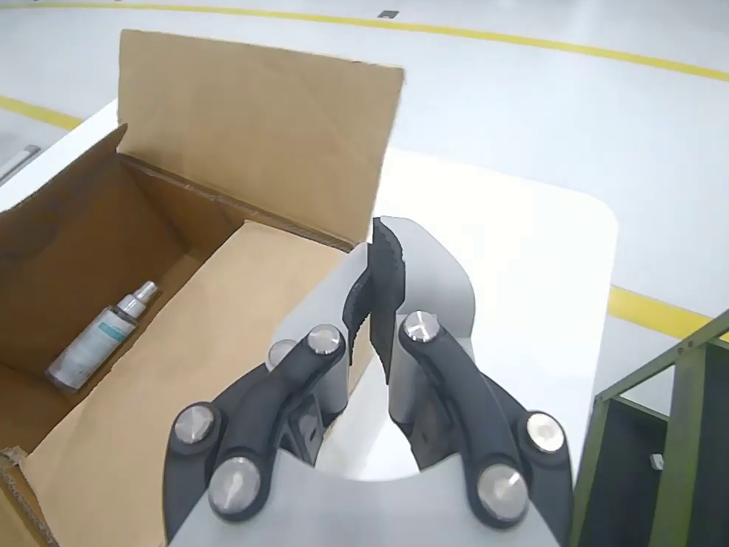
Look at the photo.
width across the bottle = 3.8 cm.
